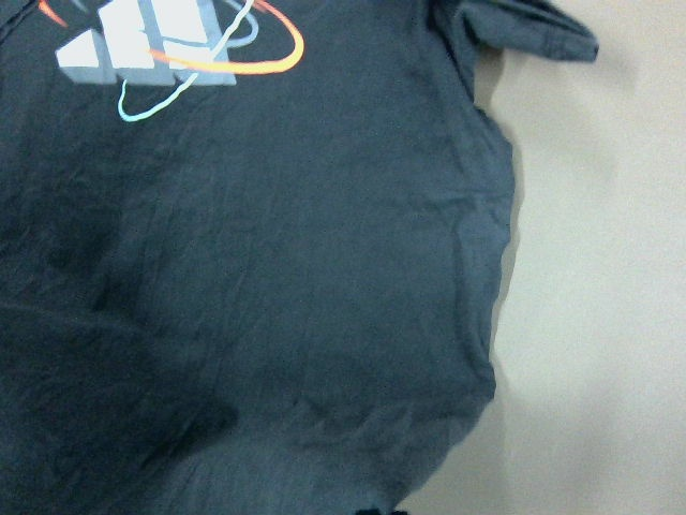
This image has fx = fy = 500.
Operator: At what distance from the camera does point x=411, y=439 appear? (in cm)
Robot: 31.7 centimeters
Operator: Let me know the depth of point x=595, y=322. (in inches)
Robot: 12.4 inches
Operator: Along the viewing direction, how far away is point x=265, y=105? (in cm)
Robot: 39.3 centimeters
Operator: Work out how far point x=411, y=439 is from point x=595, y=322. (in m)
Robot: 0.139 meters
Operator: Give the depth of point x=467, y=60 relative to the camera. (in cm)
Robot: 36.0 centimeters
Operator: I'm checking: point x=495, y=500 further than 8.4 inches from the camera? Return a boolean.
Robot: True
